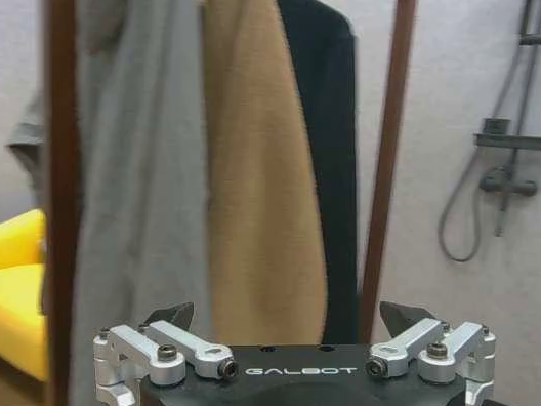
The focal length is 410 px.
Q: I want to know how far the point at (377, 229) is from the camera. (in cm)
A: Close to 102.7 cm.
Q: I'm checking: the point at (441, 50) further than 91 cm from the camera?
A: yes
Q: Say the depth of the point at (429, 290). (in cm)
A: I'd say 173.6 cm.
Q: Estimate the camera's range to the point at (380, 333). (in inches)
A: Around 68.3 in.
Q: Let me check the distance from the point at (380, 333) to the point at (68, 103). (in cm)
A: 169.2 cm or so.
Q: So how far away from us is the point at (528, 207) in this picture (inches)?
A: It's 60.6 in away.
